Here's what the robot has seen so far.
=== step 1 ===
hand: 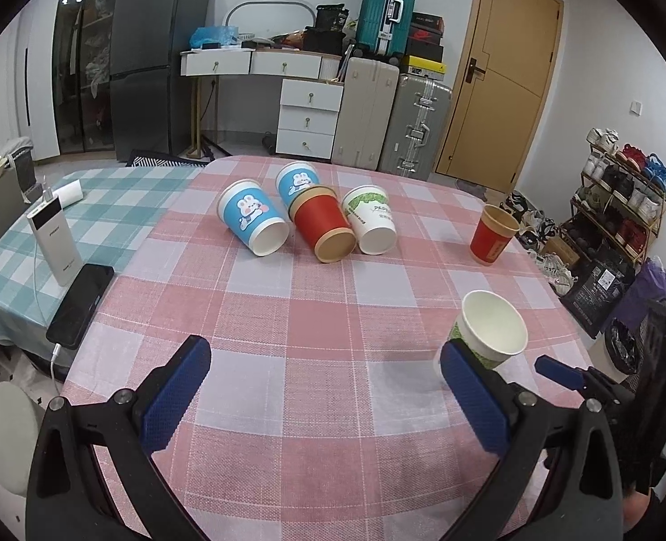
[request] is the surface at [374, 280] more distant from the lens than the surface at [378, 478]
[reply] Yes.
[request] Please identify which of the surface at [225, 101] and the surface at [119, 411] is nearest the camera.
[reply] The surface at [119, 411].
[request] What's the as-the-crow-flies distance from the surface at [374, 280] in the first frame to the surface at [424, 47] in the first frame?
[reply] 173.3 centimeters.
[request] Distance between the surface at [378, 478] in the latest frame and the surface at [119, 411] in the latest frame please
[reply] 19.9 centimeters.
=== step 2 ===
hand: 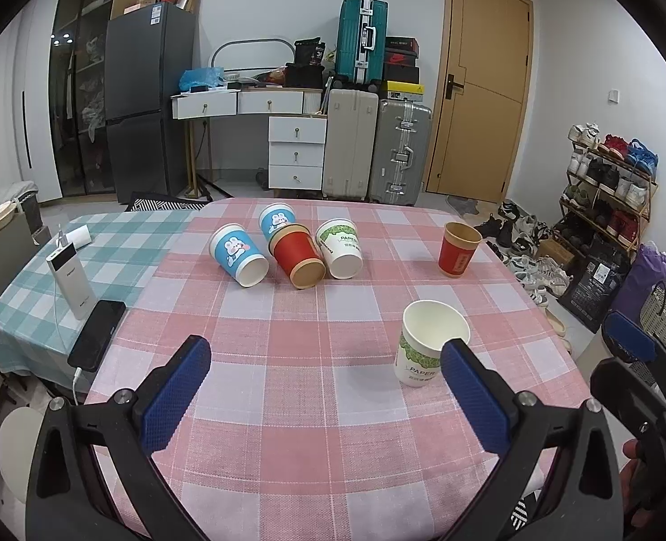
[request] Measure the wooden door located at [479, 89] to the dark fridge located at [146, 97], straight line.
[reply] 261.7 centimeters.
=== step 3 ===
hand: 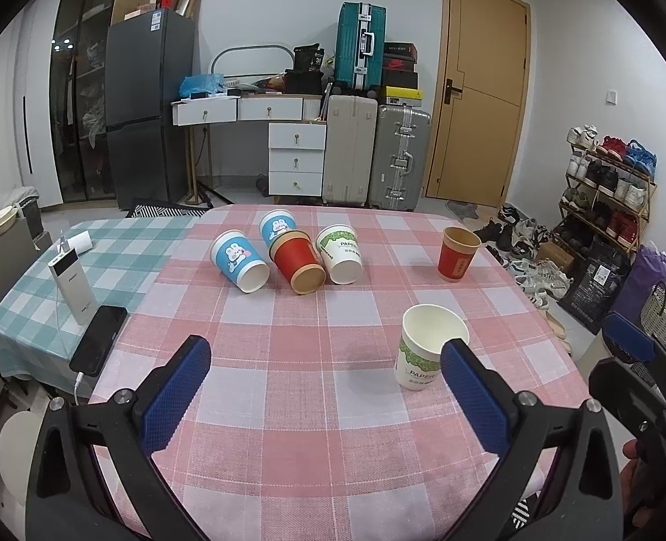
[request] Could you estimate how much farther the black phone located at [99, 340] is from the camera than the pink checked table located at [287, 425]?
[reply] 10.7 centimeters.
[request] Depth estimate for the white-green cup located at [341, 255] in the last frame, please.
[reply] 42.5 centimeters.
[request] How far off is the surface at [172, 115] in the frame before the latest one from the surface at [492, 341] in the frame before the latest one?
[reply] 194.0 centimeters.
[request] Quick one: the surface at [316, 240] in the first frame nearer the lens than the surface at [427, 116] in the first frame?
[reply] Yes.
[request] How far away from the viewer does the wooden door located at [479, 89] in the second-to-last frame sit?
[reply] 178.5 centimeters.
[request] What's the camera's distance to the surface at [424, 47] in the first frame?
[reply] 122.6 centimeters.
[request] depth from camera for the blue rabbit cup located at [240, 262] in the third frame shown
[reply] 38.4 centimeters.
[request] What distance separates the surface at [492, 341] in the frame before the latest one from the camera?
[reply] 35.6 centimeters.
